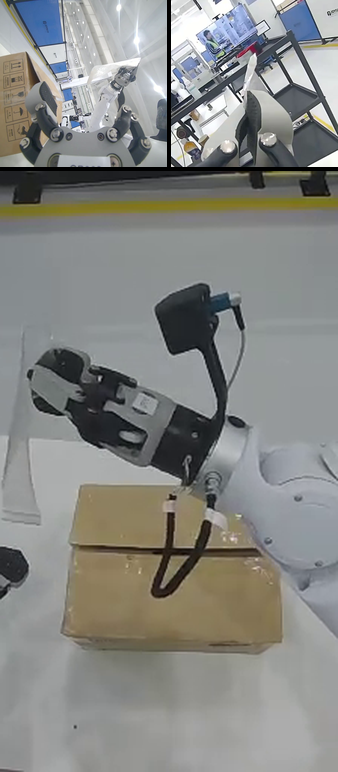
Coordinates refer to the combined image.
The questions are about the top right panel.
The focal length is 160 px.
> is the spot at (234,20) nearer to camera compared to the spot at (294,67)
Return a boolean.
false
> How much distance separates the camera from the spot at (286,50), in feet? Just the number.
12.7
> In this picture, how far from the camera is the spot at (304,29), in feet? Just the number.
11.2
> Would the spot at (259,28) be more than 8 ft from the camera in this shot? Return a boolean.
true
